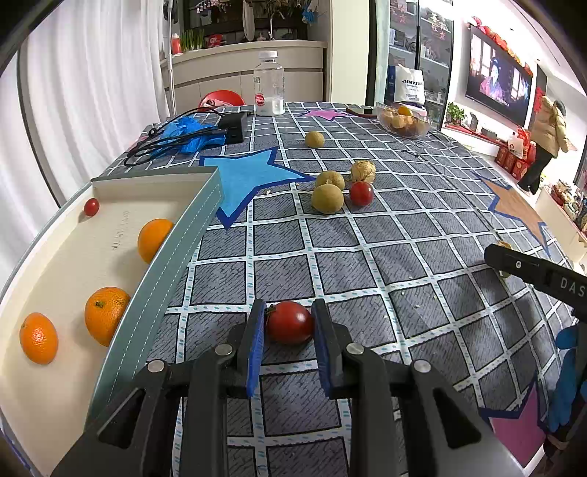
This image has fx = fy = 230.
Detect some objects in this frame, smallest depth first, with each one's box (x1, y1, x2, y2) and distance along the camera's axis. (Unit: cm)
- round yellowish-brown fruit: [311, 184, 344, 215], 17.8 cm
- round yellowish-brown fruit: [315, 171, 345, 190], 19.4 cm
- round yellowish-brown fruit: [305, 131, 325, 148], 28.5 cm
- black power adapter: [217, 112, 247, 145], 29.8 cm
- blue plastic bag: [151, 116, 226, 159], 32.1 cm
- clear fruit bowl: [375, 102, 432, 138], 34.2 cm
- clear plastic bottle: [254, 51, 285, 116], 37.7 cm
- red chair: [199, 90, 245, 107], 105.7 cm
- white paper bag: [386, 65, 425, 105], 117.9 cm

